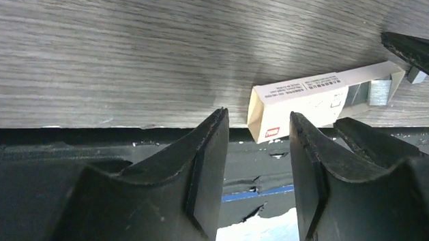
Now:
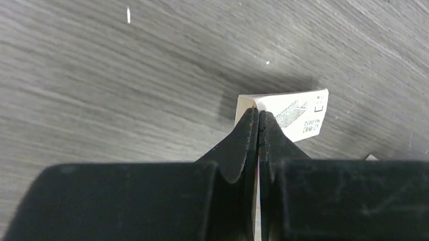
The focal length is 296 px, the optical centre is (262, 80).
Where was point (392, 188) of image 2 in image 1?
on the gripper
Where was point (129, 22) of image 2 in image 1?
out of view
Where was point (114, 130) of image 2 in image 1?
out of view
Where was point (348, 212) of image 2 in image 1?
on the gripper
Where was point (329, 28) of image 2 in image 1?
out of view
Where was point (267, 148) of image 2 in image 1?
on the gripper
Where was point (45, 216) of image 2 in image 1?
on the gripper
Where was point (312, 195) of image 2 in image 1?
on the gripper
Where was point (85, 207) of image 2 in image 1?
on the gripper
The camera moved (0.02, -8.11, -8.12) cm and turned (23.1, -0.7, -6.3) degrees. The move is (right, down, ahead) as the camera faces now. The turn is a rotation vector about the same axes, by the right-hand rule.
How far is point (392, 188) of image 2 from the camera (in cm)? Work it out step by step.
In image 1: it moves with the camera, so can't triangulate
Depth ≈ 3.2 cm
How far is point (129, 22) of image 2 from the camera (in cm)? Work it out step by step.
In image 1: out of view, so can't triangulate
Depth ≈ 13.7 cm
